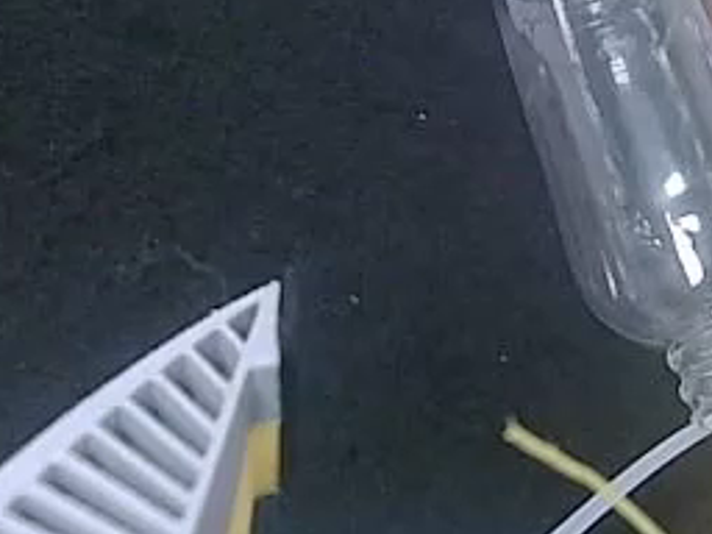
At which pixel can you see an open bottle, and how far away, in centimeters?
(652, 120), 22.0 centimeters

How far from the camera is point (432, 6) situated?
0.258 m

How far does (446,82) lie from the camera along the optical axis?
9.72 inches

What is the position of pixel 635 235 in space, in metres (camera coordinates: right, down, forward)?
(0.048, -0.005, 0.213)

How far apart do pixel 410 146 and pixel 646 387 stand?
6.1cm

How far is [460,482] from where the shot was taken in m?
0.201

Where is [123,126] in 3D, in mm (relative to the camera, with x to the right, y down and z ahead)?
(-41, -25, 224)

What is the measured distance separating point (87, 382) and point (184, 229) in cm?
3.2

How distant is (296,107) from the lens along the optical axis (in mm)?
235

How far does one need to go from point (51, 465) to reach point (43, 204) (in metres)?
0.120

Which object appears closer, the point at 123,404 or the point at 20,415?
the point at 123,404

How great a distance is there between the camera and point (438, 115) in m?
0.242

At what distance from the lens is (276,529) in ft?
0.627

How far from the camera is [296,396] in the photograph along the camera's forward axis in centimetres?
20.3

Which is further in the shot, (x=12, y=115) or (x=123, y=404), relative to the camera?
(x=12, y=115)

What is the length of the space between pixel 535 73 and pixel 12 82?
3.82 inches

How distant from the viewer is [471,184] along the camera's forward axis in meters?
0.234
